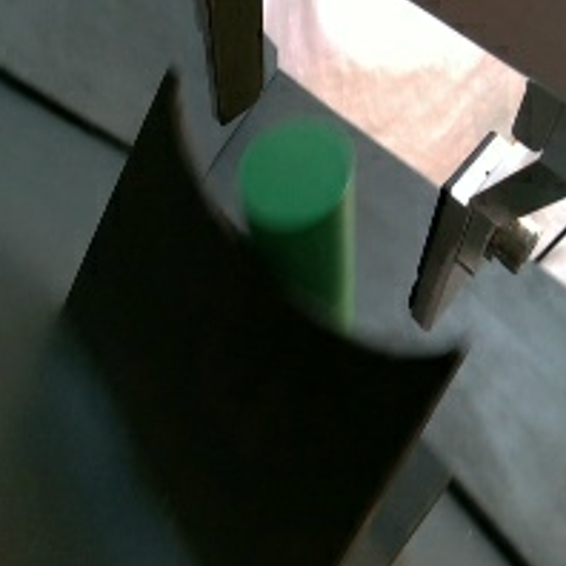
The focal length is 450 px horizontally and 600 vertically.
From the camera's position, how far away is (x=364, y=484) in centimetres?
9.8

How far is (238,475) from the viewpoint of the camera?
11.6cm

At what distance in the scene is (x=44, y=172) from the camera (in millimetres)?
242

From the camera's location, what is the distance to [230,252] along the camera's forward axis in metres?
0.127

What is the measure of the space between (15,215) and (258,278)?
12.7 centimetres

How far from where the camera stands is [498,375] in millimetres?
336

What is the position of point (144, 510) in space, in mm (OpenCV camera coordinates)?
(-37, 45, 119)

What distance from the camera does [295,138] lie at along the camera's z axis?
129mm

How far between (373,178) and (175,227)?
36.0 centimetres

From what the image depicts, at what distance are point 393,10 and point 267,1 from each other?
0.789 feet

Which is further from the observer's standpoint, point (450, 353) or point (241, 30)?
point (241, 30)

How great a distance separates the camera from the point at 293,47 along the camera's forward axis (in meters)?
0.701

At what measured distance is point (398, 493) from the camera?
178 mm

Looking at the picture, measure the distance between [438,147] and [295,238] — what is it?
1.652ft

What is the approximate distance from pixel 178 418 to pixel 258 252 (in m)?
0.043

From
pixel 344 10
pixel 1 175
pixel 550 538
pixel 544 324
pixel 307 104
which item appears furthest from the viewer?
pixel 344 10

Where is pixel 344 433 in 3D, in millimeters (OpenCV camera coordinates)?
(14, 26, 102)

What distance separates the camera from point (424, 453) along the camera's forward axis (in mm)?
185

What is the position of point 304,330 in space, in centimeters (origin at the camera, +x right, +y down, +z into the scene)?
(0.5, 0.9, 11.1)

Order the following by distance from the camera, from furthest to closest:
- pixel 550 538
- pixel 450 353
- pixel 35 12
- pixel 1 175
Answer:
pixel 35 12 > pixel 550 538 > pixel 1 175 > pixel 450 353

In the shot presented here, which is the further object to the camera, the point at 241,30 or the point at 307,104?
the point at 307,104

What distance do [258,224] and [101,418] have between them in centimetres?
6.5

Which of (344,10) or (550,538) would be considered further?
(344,10)
